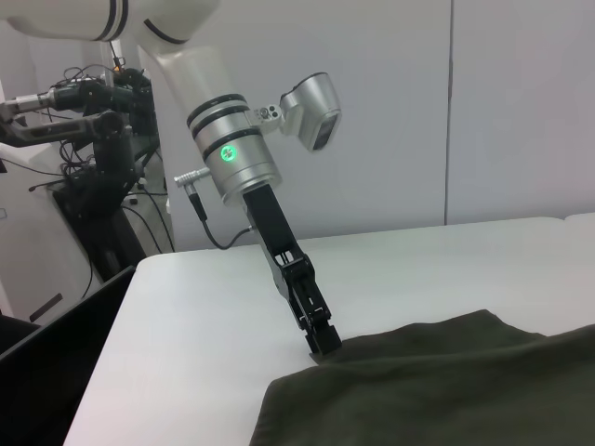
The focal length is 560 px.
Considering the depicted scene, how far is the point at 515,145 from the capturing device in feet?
2.640

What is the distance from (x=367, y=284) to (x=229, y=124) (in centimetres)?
26.5

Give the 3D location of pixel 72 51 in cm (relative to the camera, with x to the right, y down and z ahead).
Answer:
(-128.5, -96.9, 316.8)

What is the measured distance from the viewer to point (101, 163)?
1.441 metres

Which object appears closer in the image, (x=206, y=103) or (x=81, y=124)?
(x=206, y=103)

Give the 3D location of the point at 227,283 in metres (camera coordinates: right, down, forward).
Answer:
(-0.089, 0.069, 0.663)

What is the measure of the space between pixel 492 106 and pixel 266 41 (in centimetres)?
32.1

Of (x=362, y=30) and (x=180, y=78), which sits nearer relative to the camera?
(x=180, y=78)

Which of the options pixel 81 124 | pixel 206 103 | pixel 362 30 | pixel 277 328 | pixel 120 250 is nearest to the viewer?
pixel 206 103

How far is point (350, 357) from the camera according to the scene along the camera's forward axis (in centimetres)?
49.3

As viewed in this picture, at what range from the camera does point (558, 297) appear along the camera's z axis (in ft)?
1.910

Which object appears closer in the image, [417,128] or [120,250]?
[417,128]

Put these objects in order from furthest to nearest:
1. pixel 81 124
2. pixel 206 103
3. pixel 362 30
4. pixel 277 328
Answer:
1. pixel 81 124
2. pixel 362 30
3. pixel 277 328
4. pixel 206 103

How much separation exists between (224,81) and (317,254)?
0.312 metres

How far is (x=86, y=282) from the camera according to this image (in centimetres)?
168.9

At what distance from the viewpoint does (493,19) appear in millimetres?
737

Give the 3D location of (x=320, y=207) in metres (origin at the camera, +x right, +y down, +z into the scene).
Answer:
(0.025, -0.026, 0.819)

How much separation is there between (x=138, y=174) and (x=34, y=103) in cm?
29.5

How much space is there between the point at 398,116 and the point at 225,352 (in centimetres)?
42.3

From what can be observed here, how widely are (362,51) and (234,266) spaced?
1.067 ft

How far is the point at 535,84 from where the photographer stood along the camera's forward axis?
2.536 ft

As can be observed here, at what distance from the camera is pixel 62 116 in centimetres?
153.6

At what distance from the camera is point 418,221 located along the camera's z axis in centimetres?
84.1
